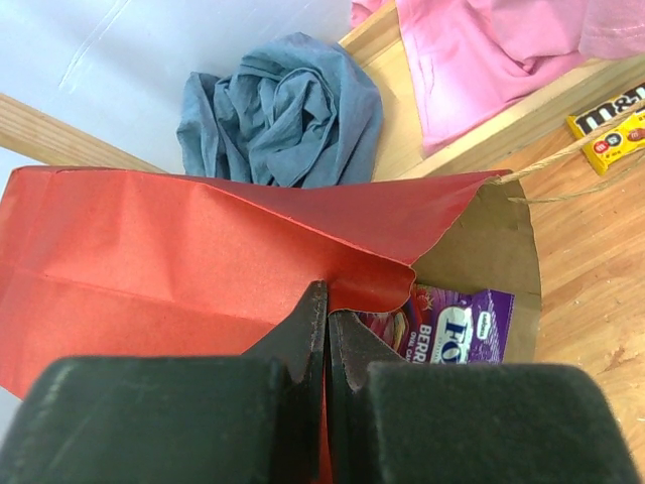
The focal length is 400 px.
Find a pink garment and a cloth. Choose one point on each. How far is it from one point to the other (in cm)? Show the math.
Pink garment: at (480, 54), depth ≈ 41.7 cm
Cloth: at (294, 120), depth ≈ 43.7 cm
Difference across the image ≈ 21.0 cm
Depth difference = 43.7 − 41.7 = 2.0 cm
Distance = √(difference across the image² + depth difference²) = √(21.0² + 2.0²) = 21.1 cm
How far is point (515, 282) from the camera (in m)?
0.332
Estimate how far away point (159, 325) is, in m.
0.160
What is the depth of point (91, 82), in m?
0.474
